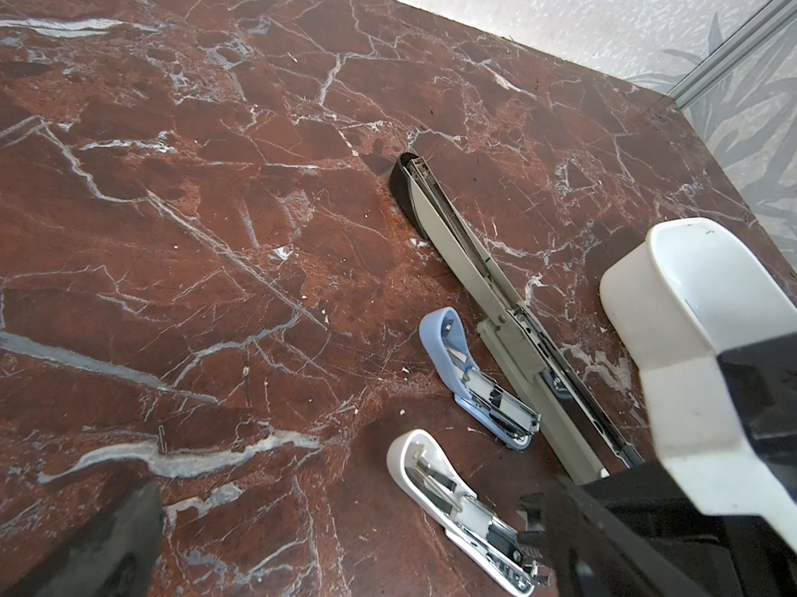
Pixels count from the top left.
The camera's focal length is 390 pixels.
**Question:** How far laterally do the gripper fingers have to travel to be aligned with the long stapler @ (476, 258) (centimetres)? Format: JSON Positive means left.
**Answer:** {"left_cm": -9.6}

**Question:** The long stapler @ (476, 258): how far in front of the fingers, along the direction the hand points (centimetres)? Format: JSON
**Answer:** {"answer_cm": 20.3}

